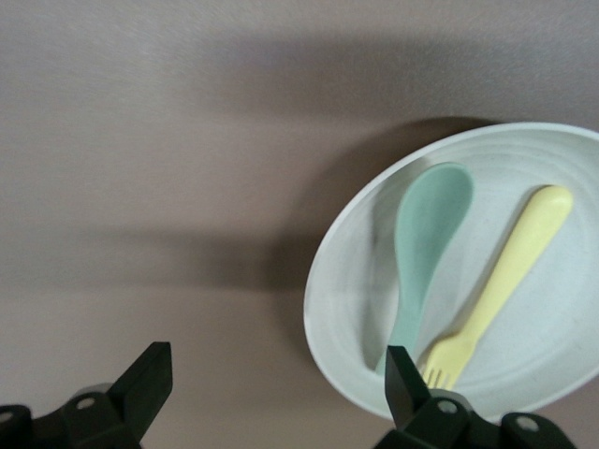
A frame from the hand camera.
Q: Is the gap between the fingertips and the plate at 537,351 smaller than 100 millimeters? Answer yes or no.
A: No.
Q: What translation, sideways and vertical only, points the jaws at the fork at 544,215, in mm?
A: Approximately 145 millimeters to the right and 66 millimeters up.
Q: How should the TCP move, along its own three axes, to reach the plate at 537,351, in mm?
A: The fingertips will meet the plate at 537,351 after a gripper-frame move of 172 millimeters to the right, 29 millimeters down and 81 millimeters forward.
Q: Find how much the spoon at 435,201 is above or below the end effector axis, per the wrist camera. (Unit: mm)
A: The spoon at 435,201 is 74 millimeters up.
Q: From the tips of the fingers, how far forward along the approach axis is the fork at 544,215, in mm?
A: 42 millimeters ahead.
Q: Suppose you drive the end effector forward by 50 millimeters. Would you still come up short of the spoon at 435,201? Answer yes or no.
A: No.
